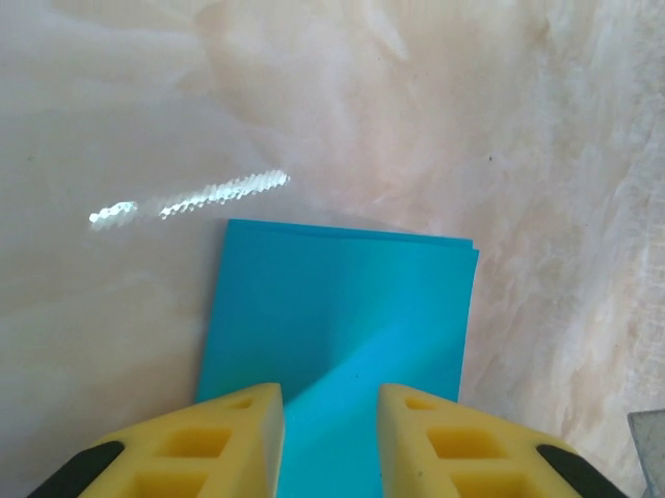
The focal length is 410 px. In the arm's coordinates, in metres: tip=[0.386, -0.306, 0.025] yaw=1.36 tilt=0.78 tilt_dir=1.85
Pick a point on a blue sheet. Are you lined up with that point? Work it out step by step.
Blue sheet: at (330, 313)
Where the gripper would land if it went straight down: (306, 388)
Offset right in the image ≈ 0.006 m
Offset up in the image ≈ 0.018 m
Image right, in the arm's axes = (cos(yaw), sin(yaw)) = (cos(1.36), sin(1.36)) = (0.209, 0.978)
Image up, in the arm's axes = (-sin(yaw), cos(yaw)) = (-0.978, 0.209)
Move = offset right × image right + offset up × image up = 0.006 × (0.209, 0.978) + 0.018 × (-0.978, 0.209) = (-0.016, 0.010) m
New position = tip + move = (0.386, -0.306) + (-0.016, 0.010) = (0.370, -0.296) m
Distance to move = √((-0.016)² + 0.010²) = 0.019 m
Lined up (within 0.02 m)? 0.019 < 0.02, so yes
